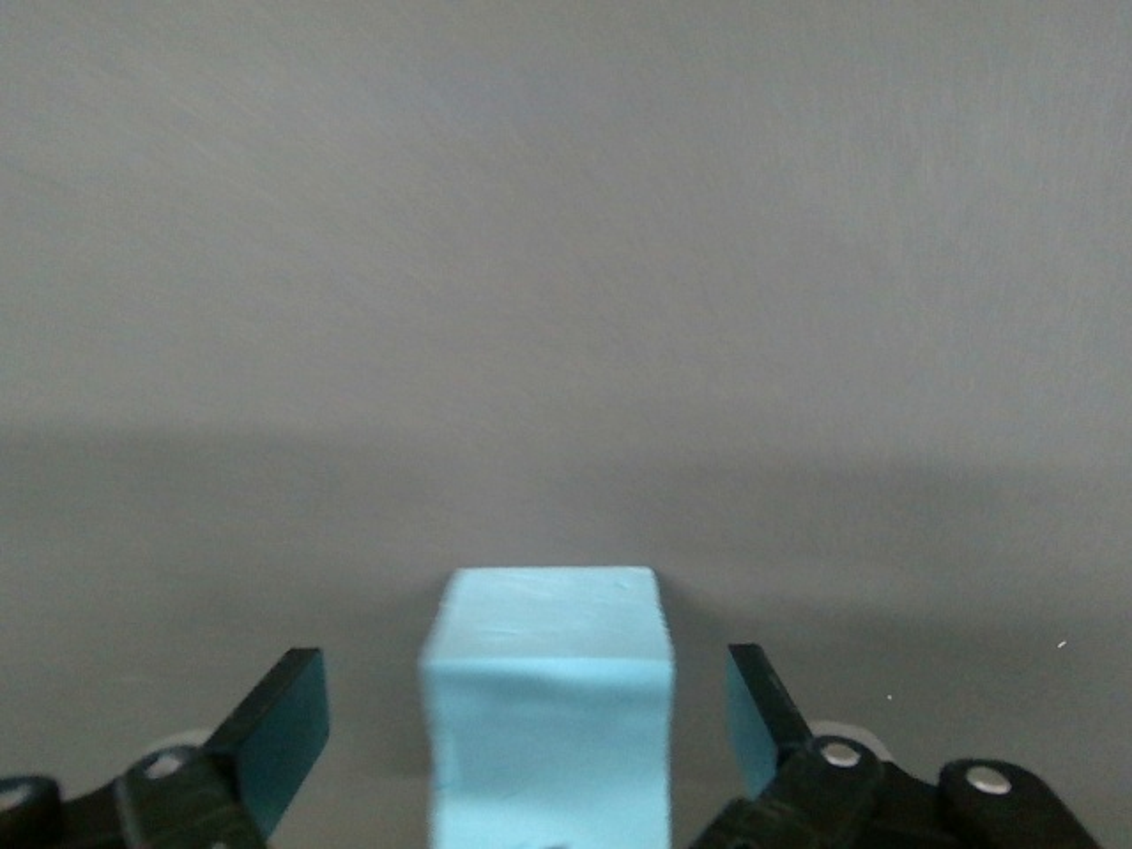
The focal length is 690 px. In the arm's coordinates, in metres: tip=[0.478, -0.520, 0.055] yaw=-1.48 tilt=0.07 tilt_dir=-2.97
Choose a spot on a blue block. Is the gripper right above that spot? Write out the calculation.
Blue block: pixel (547, 697)
Where the gripper would land: (531, 666)
Gap right in the image ~ 0.004 m
Gap up in the image ~ -0.008 m
Image right, in the arm's axes = (cos(yaw), sin(yaw)) = (cos(-1.48), sin(-1.48)) = (0.091, -0.996)
Image up, in the arm's axes = (-sin(yaw), cos(yaw)) = (0.996, 0.091)
Move = gap right * image right + gap up * image up = 0.004 * (0.091, -0.996) + (-0.008) * (0.996, 0.091) = (-0.008, -0.005) m
New position = tip + move = (0.478, -0.520) + (-0.008, -0.005) = (0.470, -0.525) m
Distance to move = sqrt((-0.008)**2 + (-0.005)**2) = 0.009 m
Lined up (within 0.02 m)? 0.009 < 0.02, so yes
